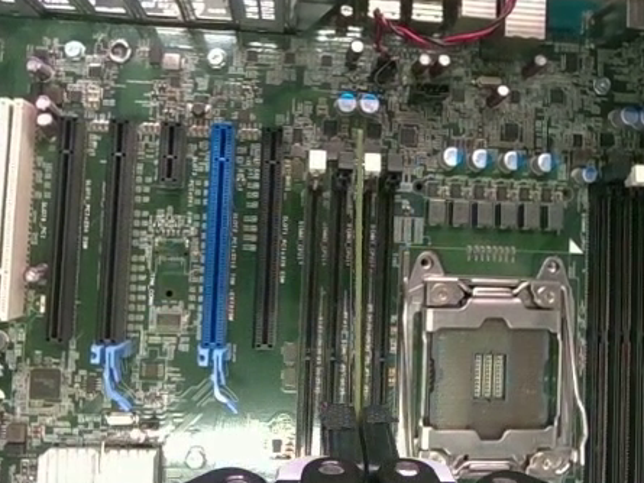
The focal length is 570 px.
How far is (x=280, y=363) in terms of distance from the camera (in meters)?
0.239

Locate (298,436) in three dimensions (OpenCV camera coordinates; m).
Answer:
(-0.009, 0.080, 0.238)

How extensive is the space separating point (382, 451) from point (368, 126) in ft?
0.485

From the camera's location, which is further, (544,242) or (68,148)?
(544,242)

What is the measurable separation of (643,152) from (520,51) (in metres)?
0.074

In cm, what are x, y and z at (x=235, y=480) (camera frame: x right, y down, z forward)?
(-1.5, 4.2, 10.3)

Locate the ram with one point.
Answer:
[359,292]

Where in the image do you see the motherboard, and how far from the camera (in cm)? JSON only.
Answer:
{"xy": [158, 292], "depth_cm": 23.5}

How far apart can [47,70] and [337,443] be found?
0.190m

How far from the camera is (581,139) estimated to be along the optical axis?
0.248 meters

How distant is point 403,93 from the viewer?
0.242 metres

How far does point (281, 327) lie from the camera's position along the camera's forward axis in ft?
0.784

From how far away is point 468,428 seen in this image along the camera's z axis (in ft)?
0.792

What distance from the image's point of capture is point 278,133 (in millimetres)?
230

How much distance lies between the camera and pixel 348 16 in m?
0.232

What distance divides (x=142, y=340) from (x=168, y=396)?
2.5 cm

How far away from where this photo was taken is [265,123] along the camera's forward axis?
0.782ft

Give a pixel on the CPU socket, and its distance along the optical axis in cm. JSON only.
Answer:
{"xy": [489, 356], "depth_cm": 24.2}
